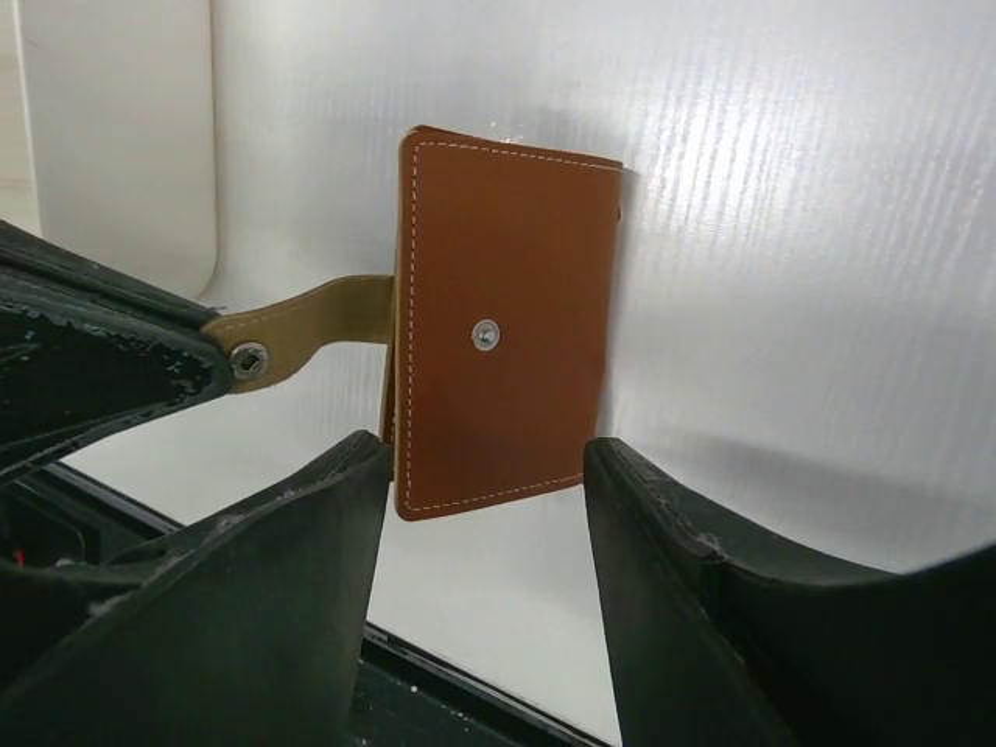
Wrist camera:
From the camera's view, if the gripper moved a little leftward, would the space between it and the round metal snap @ 251,358 get larger or smaller?
Smaller.
Is a rightward sweep from the image centre the one that risks meeting the round metal snap @ 251,358?
No.
